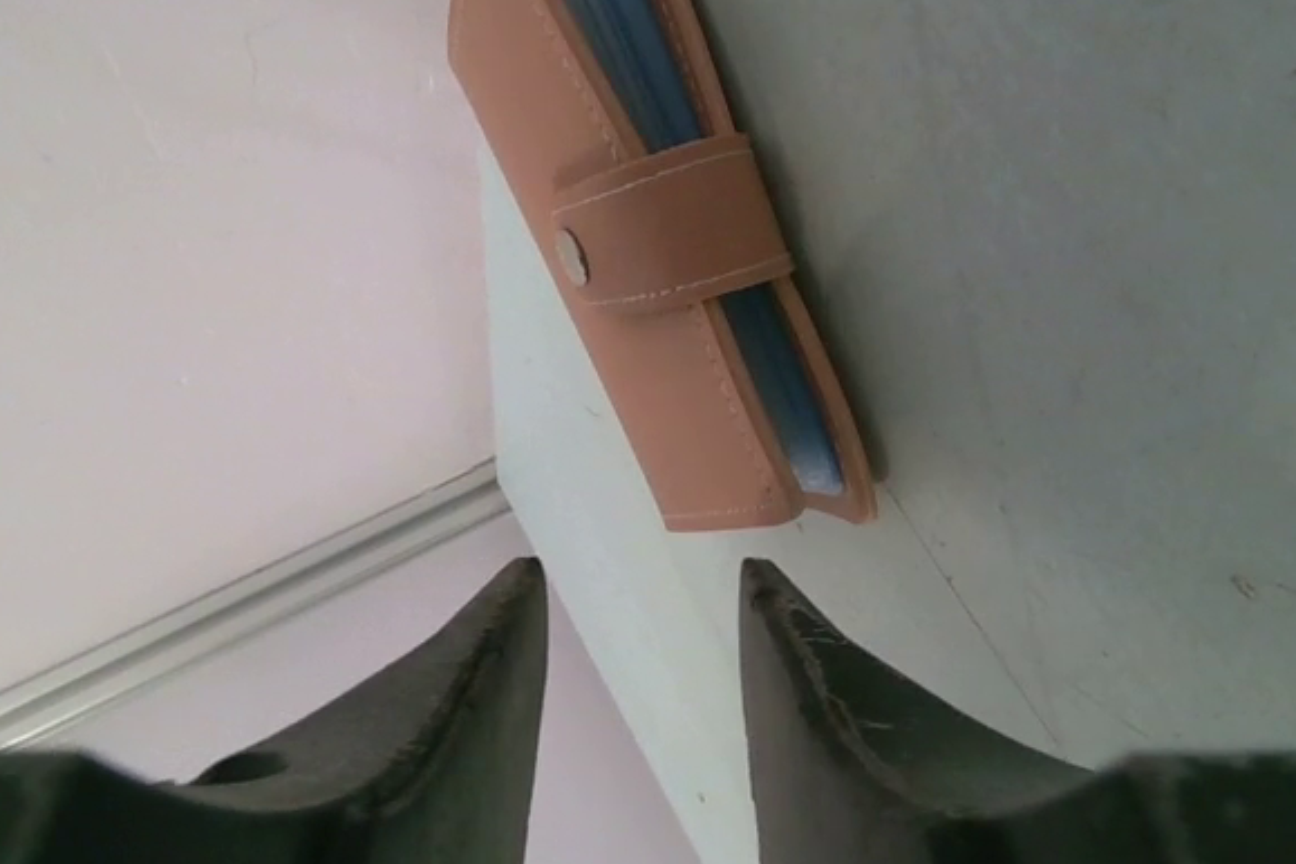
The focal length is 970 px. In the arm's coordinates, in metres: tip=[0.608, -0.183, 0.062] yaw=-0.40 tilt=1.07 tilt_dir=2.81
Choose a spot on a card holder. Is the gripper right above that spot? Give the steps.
Card holder: pixel (650, 218)
Going straight down, the gripper lands at: (737, 524)
Offset right in the image ≈ -0.028 m
Offset up in the image ≈ 0.043 m
Image right, in the arm's axes = (cos(yaw), sin(yaw)) = (cos(-0.40), sin(-0.40)) = (0.921, -0.389)
Image up, in the arm's axes = (-sin(yaw), cos(yaw)) = (0.389, 0.921)
Move = offset right · image right + offset up · image up = -0.028 · (0.921, -0.389) + 0.043 · (0.389, 0.921) = (-0.009, 0.050) m
Target = tip + move = (0.608, -0.183) + (-0.009, 0.050) = (0.599, -0.133) m
Distance to move = √((-0.009)² + 0.050²) = 0.051 m
Lined up (within 0.02 m)? 0.051 ≥ 0.02, so no
